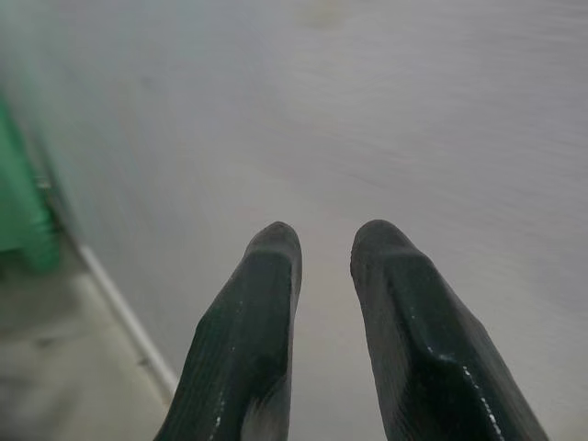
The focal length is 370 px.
As seen in the photo, which lies farther from the camera: pixel (371, 261) or pixel (492, 255)?
Answer: pixel (492, 255)
If you stretched a string from pixel (411, 79) straight to pixel (534, 130), how long would it be?
Answer: 0.059 m
the depth at pixel (534, 130)?
Answer: 0.149 m
Which object lies further away from the lens, pixel (560, 141) or pixel (419, 295)?
Answer: pixel (560, 141)
What's the depth of pixel (43, 126) in this frame?
Answer: 0.917 m
what's the real distance pixel (492, 255) to pixel (419, 295)
Answer: 0.134 m
quick q: pixel (411, 79) under 0.3 m from the cam?
Answer: yes
Calculate the distance from pixel (371, 261) to pixel (43, 126).
Answer: 1.072 m
